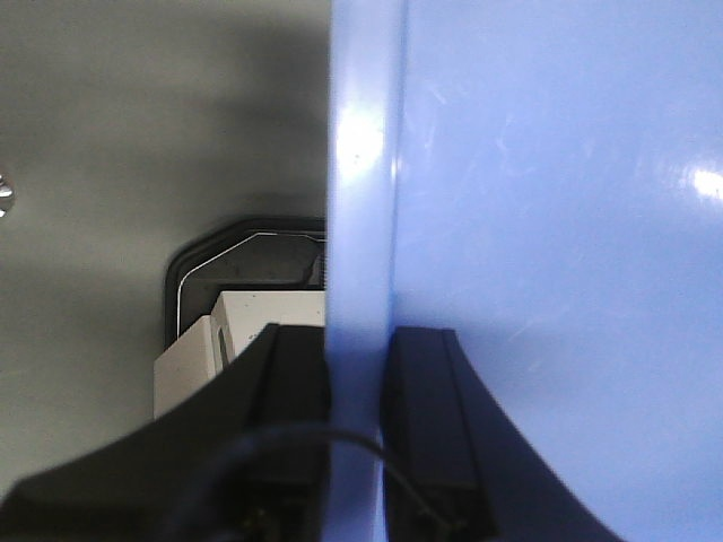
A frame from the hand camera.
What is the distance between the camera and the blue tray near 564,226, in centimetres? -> I'd say 12.6 centimetres.
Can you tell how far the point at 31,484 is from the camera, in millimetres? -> Somewhere near 61 millimetres.
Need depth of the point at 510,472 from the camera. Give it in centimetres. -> Somewhere near 7.5 centimetres.
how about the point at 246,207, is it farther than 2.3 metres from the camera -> no
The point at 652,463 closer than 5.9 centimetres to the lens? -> no
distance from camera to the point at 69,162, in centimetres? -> Maybe 91.1 centimetres.
